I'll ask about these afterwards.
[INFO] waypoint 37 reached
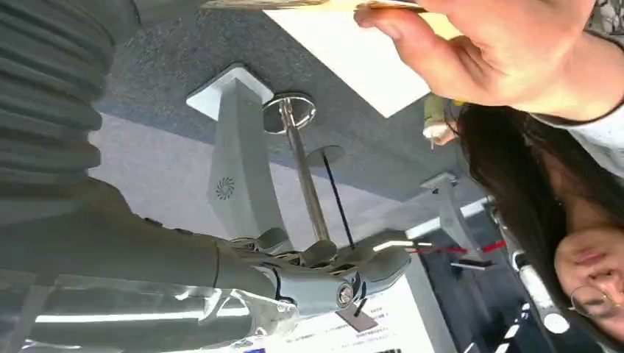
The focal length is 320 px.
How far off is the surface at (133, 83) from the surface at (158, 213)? 1.44 m
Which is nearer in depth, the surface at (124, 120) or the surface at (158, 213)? the surface at (124, 120)
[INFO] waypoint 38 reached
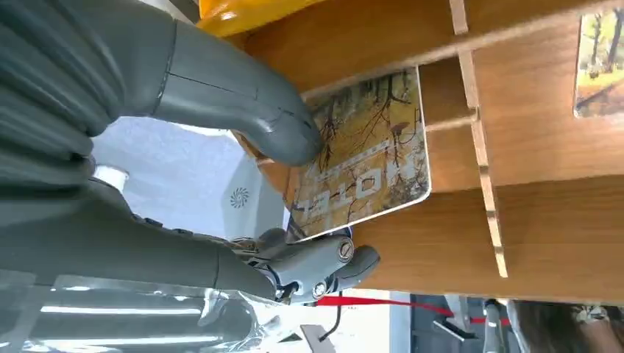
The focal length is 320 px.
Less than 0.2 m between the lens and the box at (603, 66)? yes
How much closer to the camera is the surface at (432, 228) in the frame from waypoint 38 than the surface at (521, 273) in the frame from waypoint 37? 1.36 m
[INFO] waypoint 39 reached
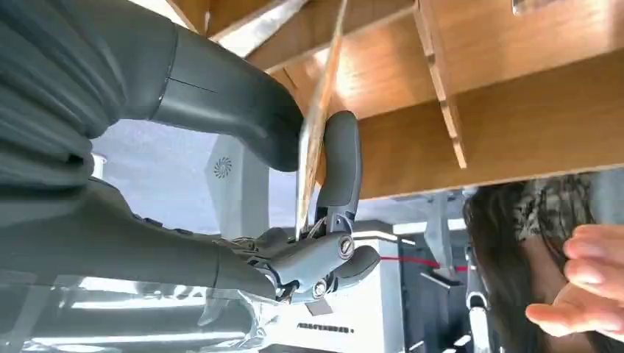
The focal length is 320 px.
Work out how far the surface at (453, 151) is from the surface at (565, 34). 0.08 m
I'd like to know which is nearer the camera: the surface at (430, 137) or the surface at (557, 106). the surface at (557, 106)
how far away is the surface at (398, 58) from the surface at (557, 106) 0.10 m
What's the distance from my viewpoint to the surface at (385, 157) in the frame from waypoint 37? 2.80 m
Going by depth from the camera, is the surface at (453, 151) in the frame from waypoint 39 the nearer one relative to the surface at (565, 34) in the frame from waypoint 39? no
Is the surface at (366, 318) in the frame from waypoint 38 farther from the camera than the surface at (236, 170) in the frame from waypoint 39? yes
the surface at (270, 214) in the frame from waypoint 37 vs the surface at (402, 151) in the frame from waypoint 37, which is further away the surface at (402, 151) in the frame from waypoint 37
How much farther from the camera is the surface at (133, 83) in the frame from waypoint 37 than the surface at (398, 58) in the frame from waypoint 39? 1.15 m
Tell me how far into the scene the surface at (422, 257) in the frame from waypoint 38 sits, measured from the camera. 0.21 m
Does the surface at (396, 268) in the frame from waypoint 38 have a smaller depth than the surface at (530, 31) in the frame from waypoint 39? no
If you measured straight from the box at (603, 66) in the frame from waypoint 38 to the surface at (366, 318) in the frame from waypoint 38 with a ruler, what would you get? 4.82 m
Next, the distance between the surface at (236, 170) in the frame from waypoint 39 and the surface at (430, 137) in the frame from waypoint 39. 1.15 m
